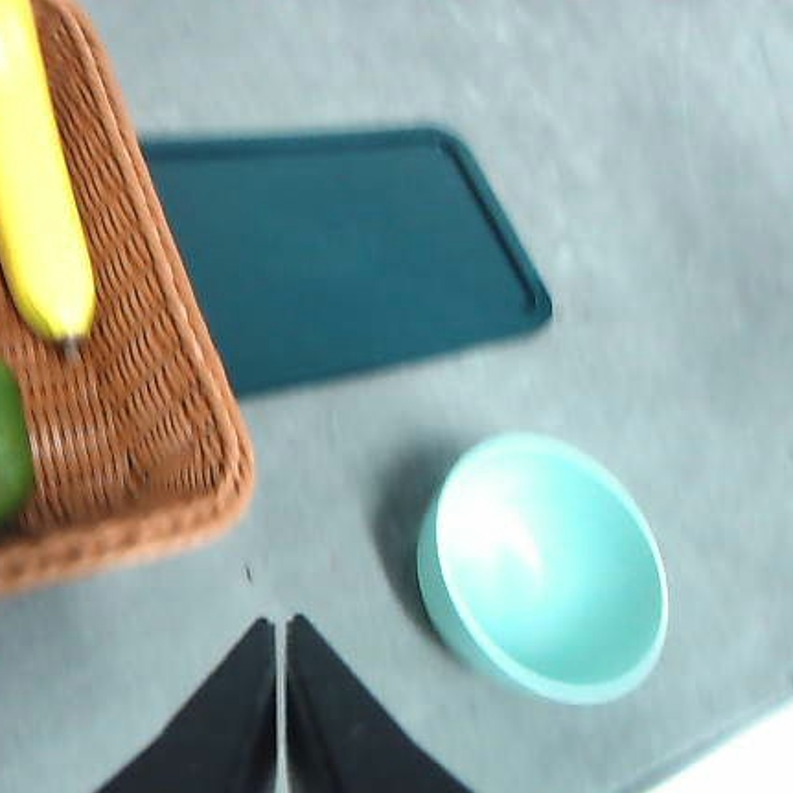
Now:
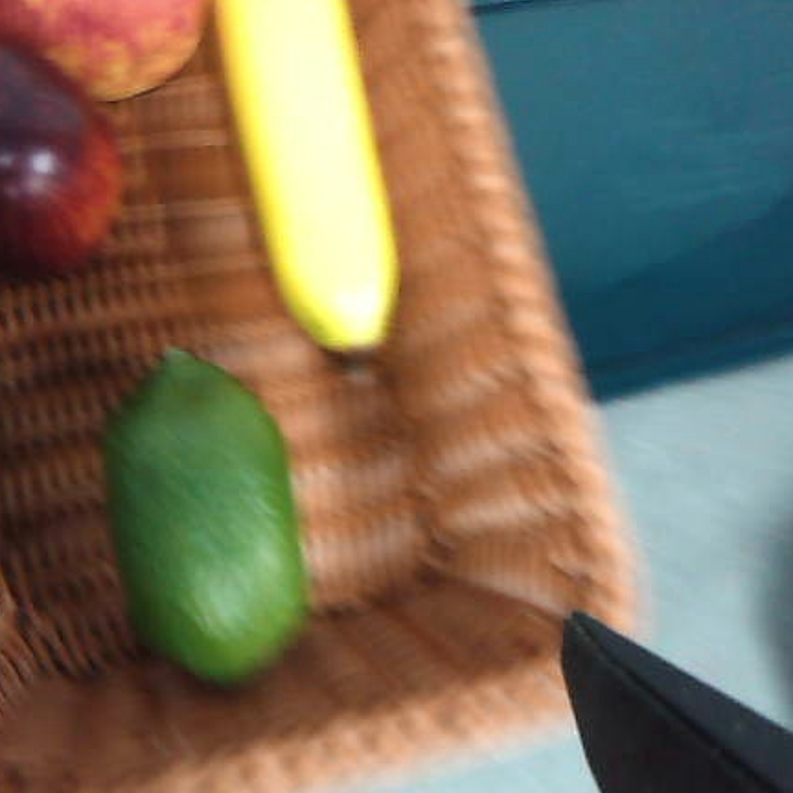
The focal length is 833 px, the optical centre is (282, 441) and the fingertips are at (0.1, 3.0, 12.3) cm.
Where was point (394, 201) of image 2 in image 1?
[92, 244]
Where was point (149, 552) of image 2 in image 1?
out of view
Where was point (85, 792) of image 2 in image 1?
out of view
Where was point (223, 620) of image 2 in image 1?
out of view
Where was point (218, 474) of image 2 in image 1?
out of view
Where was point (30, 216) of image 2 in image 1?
out of view
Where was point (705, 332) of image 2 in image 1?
[326, 352]
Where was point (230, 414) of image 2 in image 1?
out of view
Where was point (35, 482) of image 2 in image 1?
out of view
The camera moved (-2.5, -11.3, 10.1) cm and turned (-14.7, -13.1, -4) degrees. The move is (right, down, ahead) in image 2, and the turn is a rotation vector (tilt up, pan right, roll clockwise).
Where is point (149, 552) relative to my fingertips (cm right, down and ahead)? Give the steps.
Match in image 1: out of view, so can't triangulate
Depth ≈ 21.1 cm
Right of the camera = (x - centre x) × depth / focal length = (149 - 282) × 21.1 / 833 = -3.4 cm
Down from the camera = (y - centre y) × depth / focal length = (552 - 441) × 21.1 / 833 = 2.8 cm
Offset = (right, down, depth) - fingertips = (-3.4, 2.8, 21.1) - (0.1, 3.0, 12.3) = (-3.5, -0.2, 8.8) cm
Between the fingers? no
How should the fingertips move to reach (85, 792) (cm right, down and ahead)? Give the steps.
Match in image 1: out of view, so can't triangulate
Depth ≈ 19.1 cm
Right of the camera = (x - centre x) × depth / focal length = (85 - 282) × 19.1 / 833 = -4.5 cm
Down from the camera = (y - centre y) × depth / focal length = (792 - 441) × 19.1 / 833 = 8.0 cm
Offset = (right, down, depth) - fingertips = (-4.5, 8.0, 19.1) - (0.1, 3.0, 12.3) = (-4.6, 5.0, 6.8) cm
Between the fingers? no
